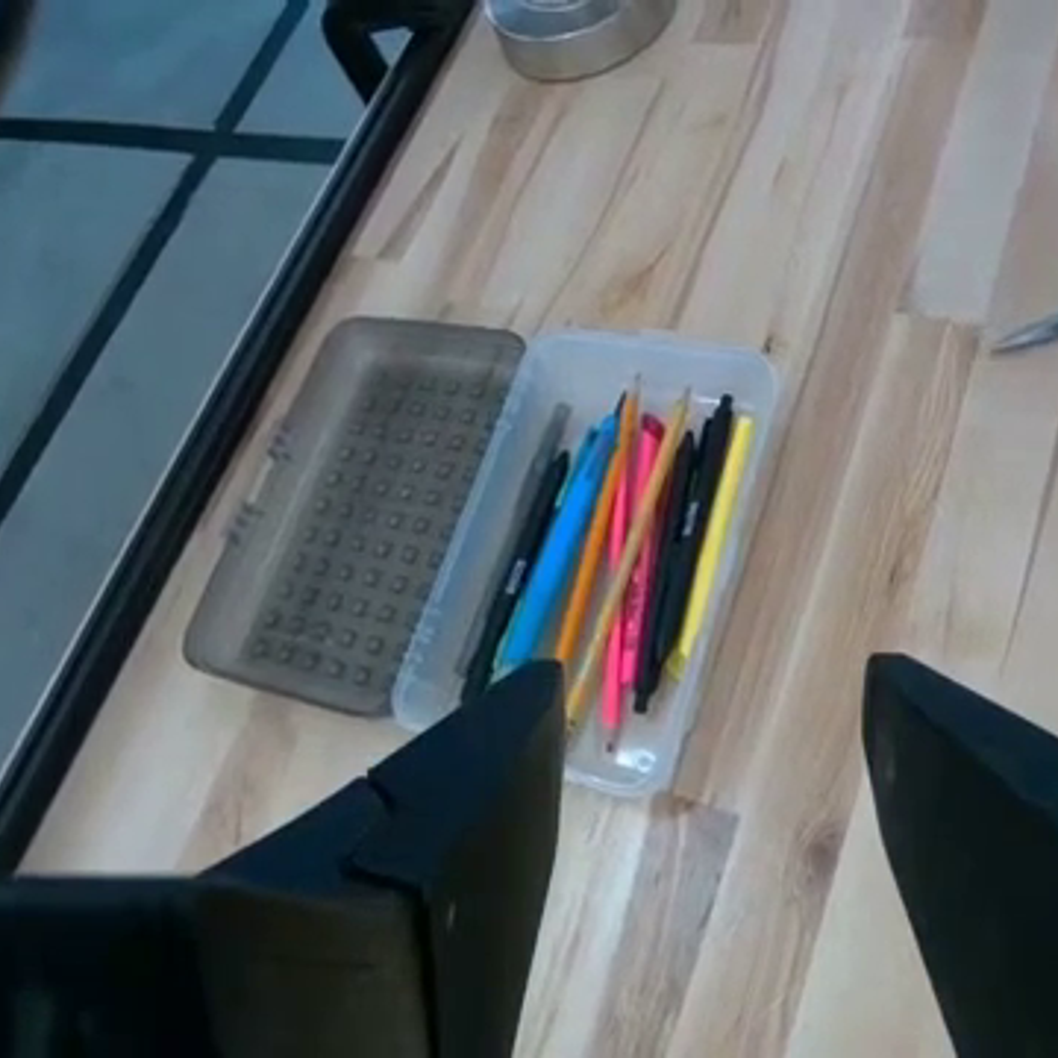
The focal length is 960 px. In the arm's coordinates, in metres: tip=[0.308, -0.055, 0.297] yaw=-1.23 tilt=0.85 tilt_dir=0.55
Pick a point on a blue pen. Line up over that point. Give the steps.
Blue pen: pixel (556, 559)
Where the gripper would land: (845, 936)
Offset right in the picture ≈ -0.118 m
Offset up in the picture ≈ 0.169 m
Picture right, in the arm's axes = (cos(yaw), sin(yaw)) = (cos(-1.23), sin(-1.23)) = (0.334, -0.942)
Picture up, in the arm's axes = (-sin(yaw), cos(yaw)) = (0.942, 0.334)
Move = offset right × picture right + offset up × picture up = -0.118 × (0.334, -0.942) + 0.169 × (0.942, 0.334) = (0.120, 0.168) m
New position = tip + move = (0.308, -0.055) + (0.120, 0.168) = (0.428, 0.113) m
Length of the move = √(0.120² + 0.168²) = 0.206 m
Lined up already (within 0.02 m)? 0.206 ≥ 0.02, so no
